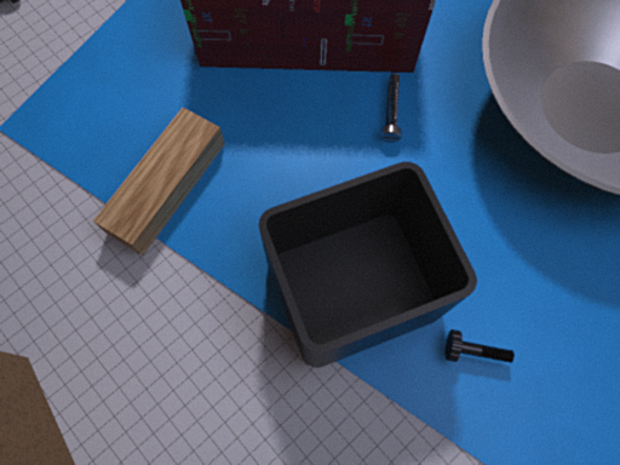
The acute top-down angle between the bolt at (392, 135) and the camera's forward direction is 5 degrees.
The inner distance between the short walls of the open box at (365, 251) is 7 centimetres.
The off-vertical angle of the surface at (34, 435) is 0 degrees.
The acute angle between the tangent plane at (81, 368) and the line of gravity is 90 degrees.
